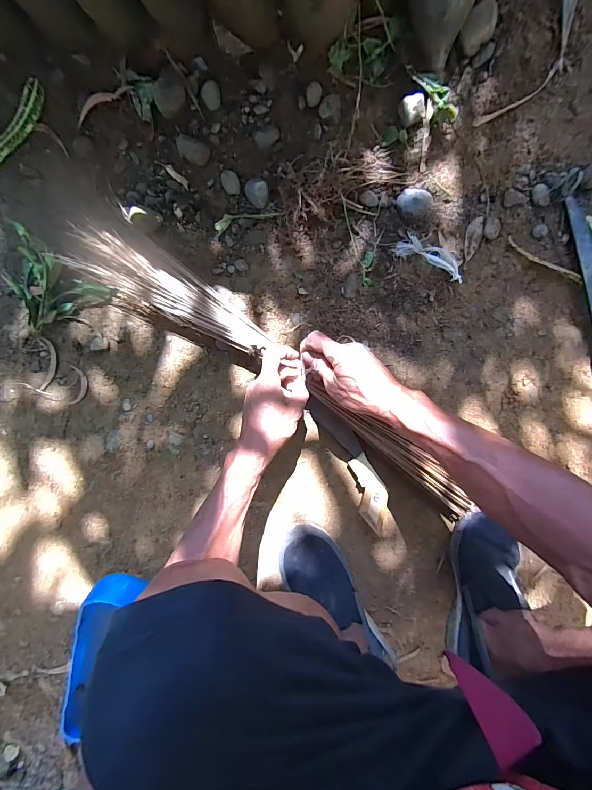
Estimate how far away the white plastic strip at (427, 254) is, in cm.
56.3
